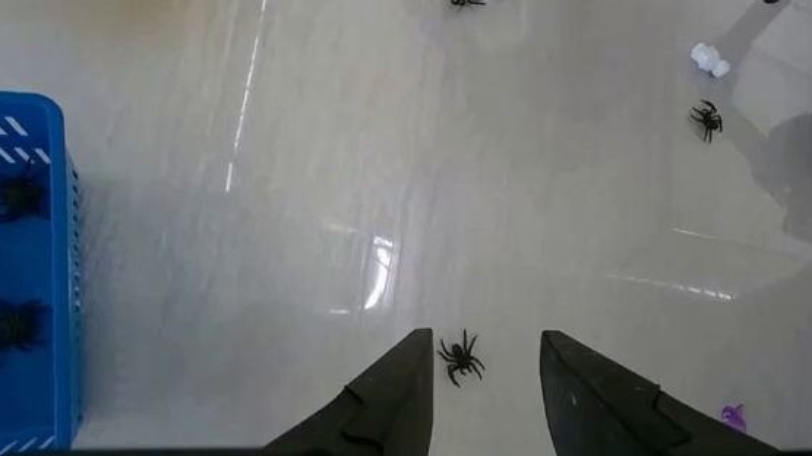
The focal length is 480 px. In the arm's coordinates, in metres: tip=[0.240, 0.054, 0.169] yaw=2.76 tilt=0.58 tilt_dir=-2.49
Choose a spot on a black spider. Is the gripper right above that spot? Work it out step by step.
Black spider: at (18, 192)
Spot straight below the gripper: (369, 342)
Offset right in the picture ≈ -0.169 m
Offset up in the picture ≈ 0.072 m
Picture right, in the arm's axes = (cos(yaw), sin(yaw)) = (cos(2.76), sin(2.76)) = (-0.928, 0.372)
Picture up, in the arm's axes = (-sin(yaw), cos(yaw)) = (-0.372, -0.928)
Move = offset right × picture right + offset up × picture up = -0.169 × (-0.928, 0.372) + 0.072 × (-0.372, -0.928) = (0.130, -0.130) m
Goal = tip + move = (0.240, 0.054) + (0.130, -0.130) = (0.370, -0.076) m
Length of the move = √(0.130² + (-0.130)²) = 0.184 m
Lined up (within 0.02 m)? 0.184 ≥ 0.02, so no
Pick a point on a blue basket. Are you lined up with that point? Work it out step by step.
Blue basket: at (27, 388)
Spot straight below the gripper: (369, 342)
Offset right in the picture ≈ -0.159 m
Offset up in the picture ≈ -0.020 m
Picture right, in the arm's axes = (cos(yaw), sin(yaw)) = (cos(2.76), sin(2.76)) = (-0.928, 0.372)
Picture up, in the arm's axes = (-sin(yaw), cos(yaw)) = (-0.372, -0.928)
Move = offset right × picture right + offset up × picture up = -0.159 × (-0.928, 0.372) + (-0.020) × (-0.372, -0.928) = (0.155, -0.041) m
Goal = tip + move = (0.240, 0.054) + (0.155, -0.041) = (0.395, 0.013) m
Length of the move = √(0.155² + (-0.041)²) = 0.160 m
Lined up (within 0.02 m)? 0.160 ≥ 0.02, so no
